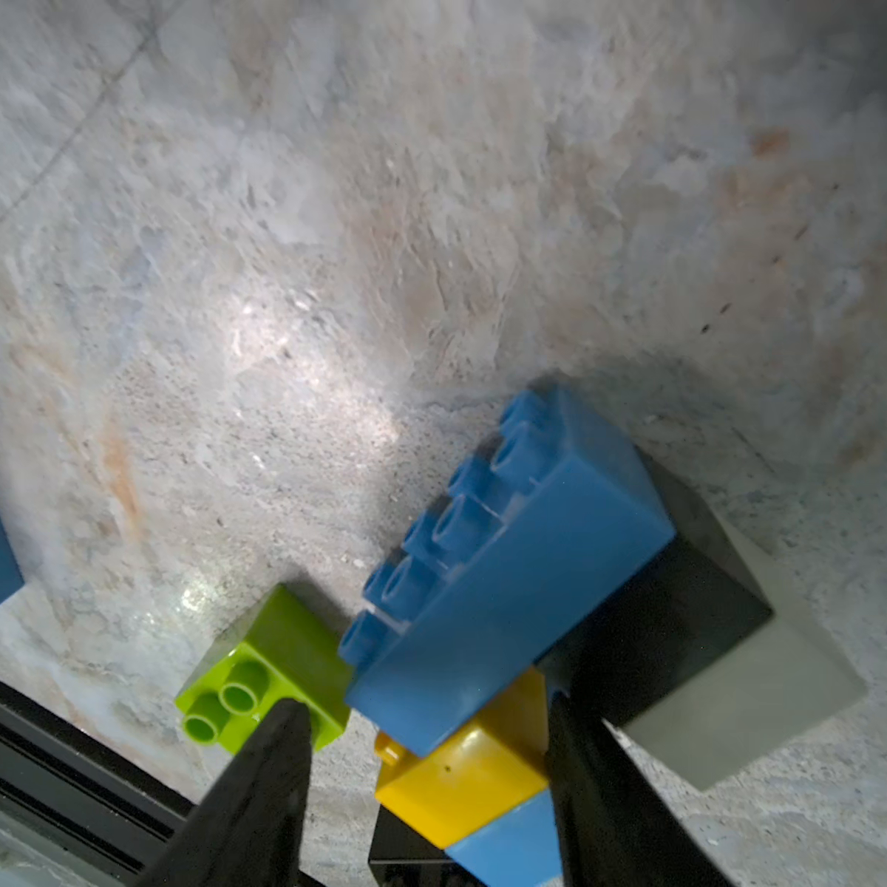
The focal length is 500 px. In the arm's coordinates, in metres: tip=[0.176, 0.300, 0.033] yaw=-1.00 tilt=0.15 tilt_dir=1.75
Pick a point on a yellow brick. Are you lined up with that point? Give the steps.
Yellow brick: at (463, 768)
Spot straight below the gripper: (425, 699)
Gap right in the image: about 0.008 m
Gap up in the image: about -0.015 m
Image right, in the arm's axes = (cos(yaw), sin(yaw)) = (cos(-1.00), sin(-1.00)) = (0.540, -0.841)
Image up, in the arm's axes = (-sin(yaw), cos(yaw)) = (0.841, 0.540)
Move = gap right * image right + gap up * image up = 0.008 * (0.540, -0.841) + (-0.015) * (0.841, 0.540) = (-0.008, -0.015) m
New position = tip + move = (0.176, 0.300) + (-0.008, -0.015) = (0.168, 0.285) m
Length of the move = sqrt((-0.008)^2 + (-0.015)^2) = 0.017 m
Lined up (within 0.02 m)? 0.017 < 0.02, so yes
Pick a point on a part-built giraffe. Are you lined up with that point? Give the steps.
Part-built giraffe: at (508, 584)
Spot straight below the gripper: (425, 699)
Gap right in the image: about 0.014 m
Gap up in the image: about 0.029 m
Image right, in the arm's axes = (cos(yaw), sin(yaw)) = (cos(-1.00), sin(-1.00)) = (0.540, -0.841)
Image up, in the arm's axes = (-sin(yaw), cos(yaw)) = (0.841, 0.540)
Move = gap right * image right + gap up * image up = 0.014 * (0.540, -0.841) + 0.029 * (0.841, 0.540) = (0.032, 0.004) m
New position = tip + move = (0.176, 0.300) + (0.032, 0.004) = (0.208, 0.304) m
Length of the move = sqrt(0.032^2 + 0.004^2) = 0.032 m
Lined up (within 0.02 m)? 0.032 >= 0.02, so no
